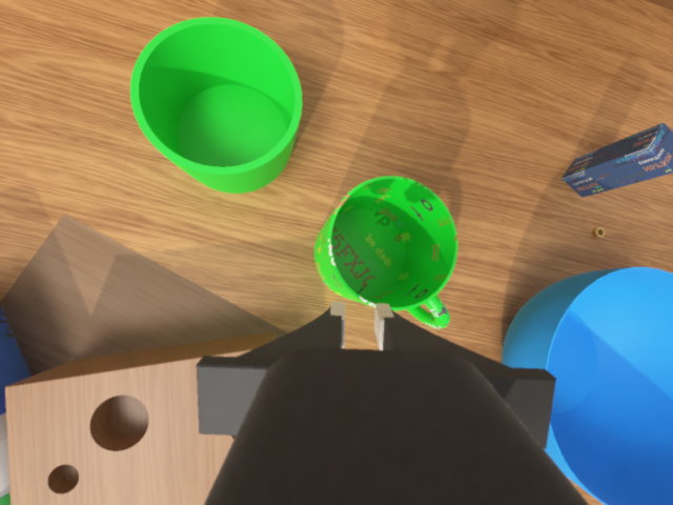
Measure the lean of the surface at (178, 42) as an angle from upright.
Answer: 3 degrees
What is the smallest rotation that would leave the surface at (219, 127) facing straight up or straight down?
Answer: 0 degrees
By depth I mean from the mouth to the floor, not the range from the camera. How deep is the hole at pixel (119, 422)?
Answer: 2.0 cm
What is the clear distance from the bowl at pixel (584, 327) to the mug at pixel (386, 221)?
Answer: 6.3 cm
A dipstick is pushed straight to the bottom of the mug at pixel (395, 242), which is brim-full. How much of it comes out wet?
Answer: 8.4 cm
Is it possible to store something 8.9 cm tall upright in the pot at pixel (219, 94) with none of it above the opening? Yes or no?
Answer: No
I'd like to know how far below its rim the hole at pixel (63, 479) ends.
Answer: 1.1 cm
